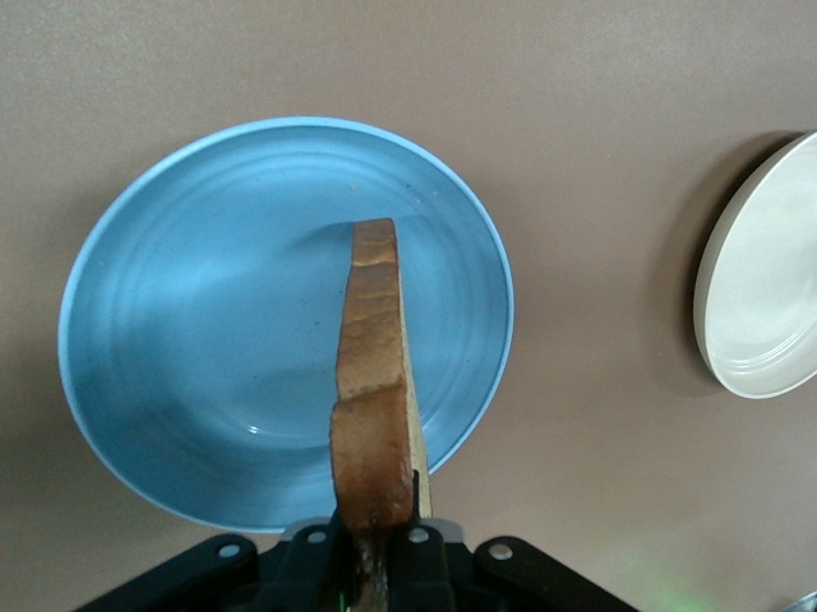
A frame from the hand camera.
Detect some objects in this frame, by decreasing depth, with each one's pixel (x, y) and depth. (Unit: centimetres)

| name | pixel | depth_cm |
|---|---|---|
| white bowl | [756, 292] | 36.4 |
| blue plate | [201, 314] | 22.0 |

